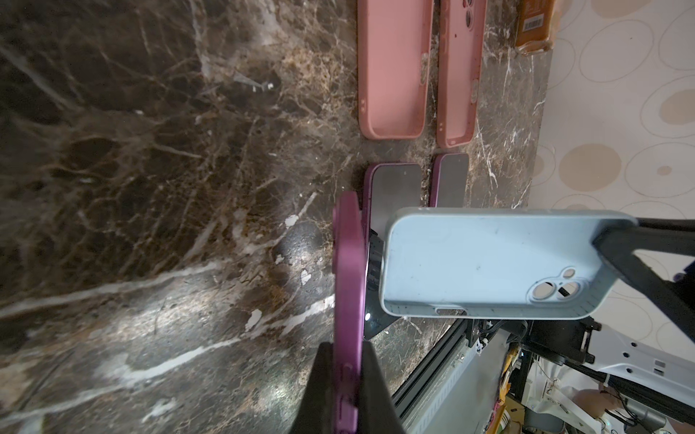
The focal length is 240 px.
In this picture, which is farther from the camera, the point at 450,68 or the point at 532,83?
the point at 532,83

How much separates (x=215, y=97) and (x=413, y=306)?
0.16 m

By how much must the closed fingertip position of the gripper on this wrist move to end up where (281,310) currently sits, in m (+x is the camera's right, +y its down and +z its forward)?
(-0.039, 0.005, 0.062)

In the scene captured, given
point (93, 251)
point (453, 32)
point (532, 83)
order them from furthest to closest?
point (532, 83)
point (453, 32)
point (93, 251)

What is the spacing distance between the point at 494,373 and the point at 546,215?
2.436 ft

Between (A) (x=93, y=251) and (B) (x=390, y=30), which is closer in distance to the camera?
(A) (x=93, y=251)

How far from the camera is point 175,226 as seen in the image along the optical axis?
0.358 feet

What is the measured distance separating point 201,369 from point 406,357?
0.24 m

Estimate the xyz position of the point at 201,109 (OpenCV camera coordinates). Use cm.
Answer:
(-6.4, -4.5, 10.8)

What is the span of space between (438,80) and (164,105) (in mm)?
228

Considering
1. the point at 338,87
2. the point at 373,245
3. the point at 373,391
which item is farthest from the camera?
the point at 373,245

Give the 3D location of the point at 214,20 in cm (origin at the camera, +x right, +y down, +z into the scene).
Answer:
(-5.7, -8.0, 10.6)

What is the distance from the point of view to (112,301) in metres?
0.10

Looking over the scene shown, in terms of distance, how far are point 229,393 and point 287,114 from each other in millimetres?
154

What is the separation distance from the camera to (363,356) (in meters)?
0.08

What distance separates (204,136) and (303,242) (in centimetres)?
7.8

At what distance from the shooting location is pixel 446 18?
0.22 metres

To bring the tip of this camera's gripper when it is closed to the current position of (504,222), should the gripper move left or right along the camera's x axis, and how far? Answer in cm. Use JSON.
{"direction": "right", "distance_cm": 9.5}

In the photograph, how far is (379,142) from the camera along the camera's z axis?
0.19m

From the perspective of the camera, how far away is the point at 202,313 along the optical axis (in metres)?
0.12

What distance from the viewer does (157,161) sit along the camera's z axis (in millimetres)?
101

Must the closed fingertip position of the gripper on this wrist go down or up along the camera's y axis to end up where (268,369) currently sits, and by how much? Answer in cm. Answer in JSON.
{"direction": "down", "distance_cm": 4.1}

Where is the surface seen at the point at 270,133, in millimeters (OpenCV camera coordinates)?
(-40, -42, 132)

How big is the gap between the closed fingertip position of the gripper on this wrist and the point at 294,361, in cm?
9.4

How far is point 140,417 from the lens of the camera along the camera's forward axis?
0.11 metres

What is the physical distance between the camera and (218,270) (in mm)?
125

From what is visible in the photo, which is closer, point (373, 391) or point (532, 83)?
point (373, 391)
